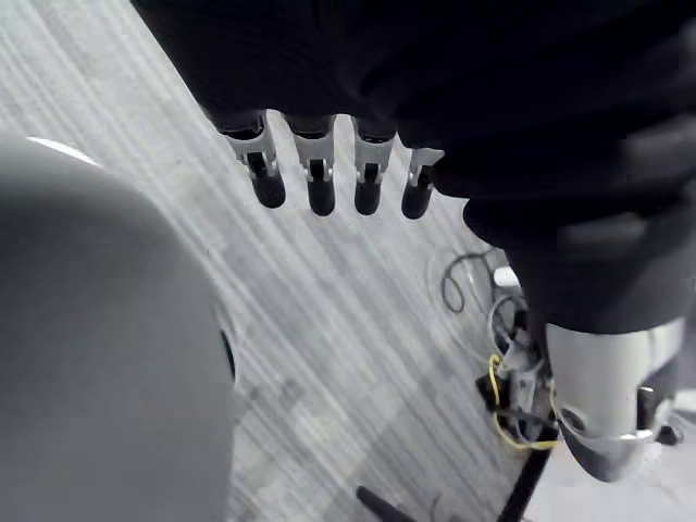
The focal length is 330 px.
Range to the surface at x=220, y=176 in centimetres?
62.7
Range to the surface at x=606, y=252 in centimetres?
6.2
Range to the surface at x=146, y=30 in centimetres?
57.9
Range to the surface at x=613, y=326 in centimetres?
8.9
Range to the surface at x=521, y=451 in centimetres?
100.7
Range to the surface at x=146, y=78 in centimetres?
57.3
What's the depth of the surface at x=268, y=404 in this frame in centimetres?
64.0
